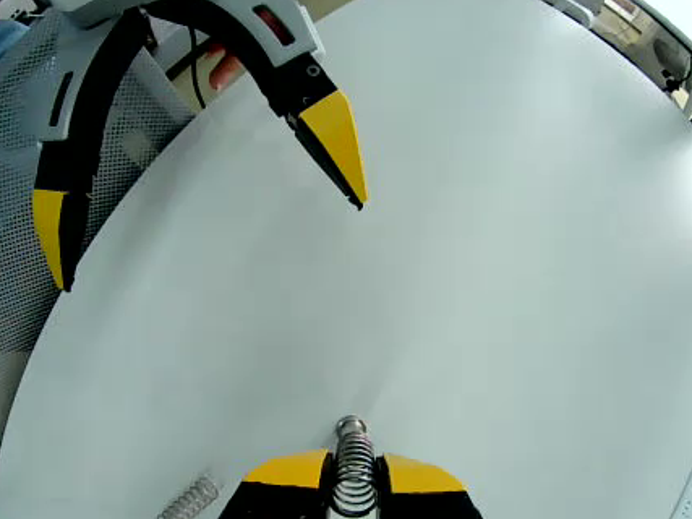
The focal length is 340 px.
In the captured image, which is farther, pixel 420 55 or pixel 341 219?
pixel 420 55

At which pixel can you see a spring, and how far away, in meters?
(355, 464), 0.103 meters

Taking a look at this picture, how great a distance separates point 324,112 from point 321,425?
160mm

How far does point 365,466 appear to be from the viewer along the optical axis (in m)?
0.101

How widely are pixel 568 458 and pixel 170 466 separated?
0.860 feet

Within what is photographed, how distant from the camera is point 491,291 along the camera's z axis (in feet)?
0.673

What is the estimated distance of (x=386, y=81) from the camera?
0.850ft

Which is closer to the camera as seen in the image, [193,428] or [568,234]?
[193,428]

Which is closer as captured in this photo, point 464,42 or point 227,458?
point 227,458

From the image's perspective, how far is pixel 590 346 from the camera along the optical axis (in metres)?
0.195

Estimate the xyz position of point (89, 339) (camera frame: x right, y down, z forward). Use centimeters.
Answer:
(-17.8, 5.1, 18.5)

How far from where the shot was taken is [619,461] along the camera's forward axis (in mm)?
166

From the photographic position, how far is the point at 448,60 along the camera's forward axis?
0.902 ft

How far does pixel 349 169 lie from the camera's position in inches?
5.53

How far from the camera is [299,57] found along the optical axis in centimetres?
12.1

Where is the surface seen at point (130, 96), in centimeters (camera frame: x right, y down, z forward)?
(-17.1, -13.5, 21.4)

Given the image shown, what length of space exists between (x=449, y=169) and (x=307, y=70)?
14.1 centimetres

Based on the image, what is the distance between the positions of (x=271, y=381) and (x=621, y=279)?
272 millimetres
